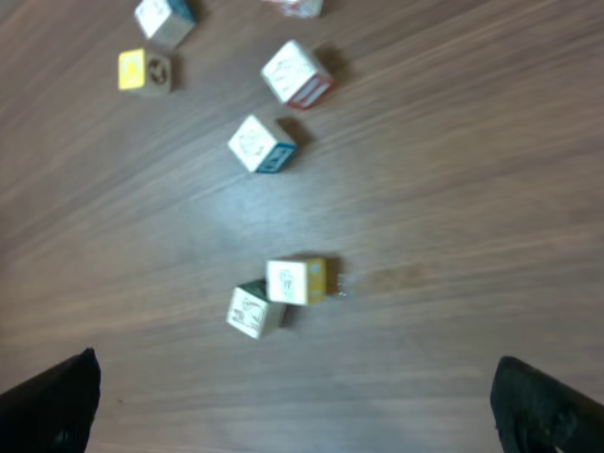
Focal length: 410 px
Operator: What distance is the point at (68,300) from the camera at? Roughly is fine.
Robot: 449 mm
Operator: how about the point at (184,399), is it farther than 500 mm from the camera
Robot: No
Operator: the depth at the point at (174,86)? Roughly is fine.
Robot: 354 mm
Operator: Distance of the point at (492,87) from camera < 100 mm?
Robot: No
Operator: How far off is the point at (437,234) from whoever took this picture? Roughly is fine.
Robot: 262 mm
Operator: What's the camera depth reading for the point at (526,368)? Roughly is fine.
Robot: 84 mm
Operator: Where along the depth axis is the point at (81,111), counting from the camera? Roughly is fine.
Robot: 415 mm
